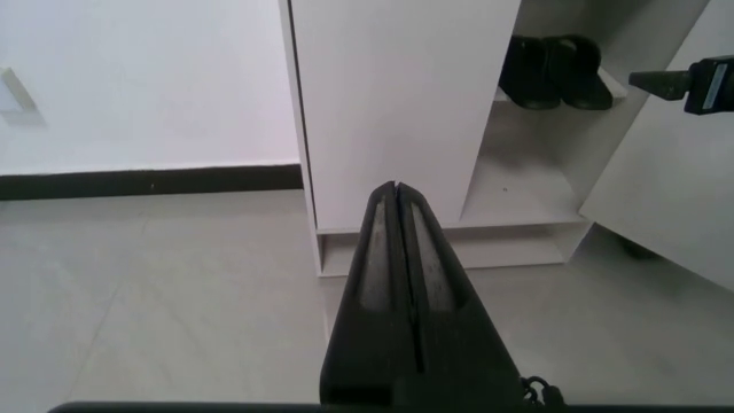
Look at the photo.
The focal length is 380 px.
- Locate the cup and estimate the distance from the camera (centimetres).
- I can't find the cup in this picture.
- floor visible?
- yes
